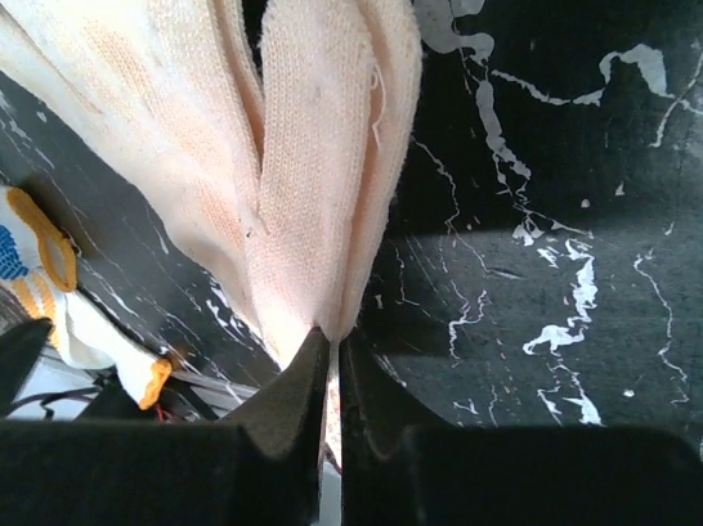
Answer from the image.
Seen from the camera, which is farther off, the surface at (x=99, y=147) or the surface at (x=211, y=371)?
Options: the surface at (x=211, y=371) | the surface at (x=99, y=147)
the surface at (x=211, y=371)
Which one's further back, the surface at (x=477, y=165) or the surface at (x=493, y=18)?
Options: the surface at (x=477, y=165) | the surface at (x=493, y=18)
the surface at (x=477, y=165)
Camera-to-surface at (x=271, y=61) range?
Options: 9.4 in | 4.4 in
4.4 in
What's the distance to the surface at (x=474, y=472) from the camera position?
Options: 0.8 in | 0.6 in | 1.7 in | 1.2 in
1.2 in
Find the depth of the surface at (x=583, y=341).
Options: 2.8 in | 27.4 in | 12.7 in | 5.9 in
5.9 in
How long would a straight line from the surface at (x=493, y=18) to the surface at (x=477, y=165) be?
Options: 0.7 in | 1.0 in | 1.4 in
1.4 in
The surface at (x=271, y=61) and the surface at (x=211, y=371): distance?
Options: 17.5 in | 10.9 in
10.9 in
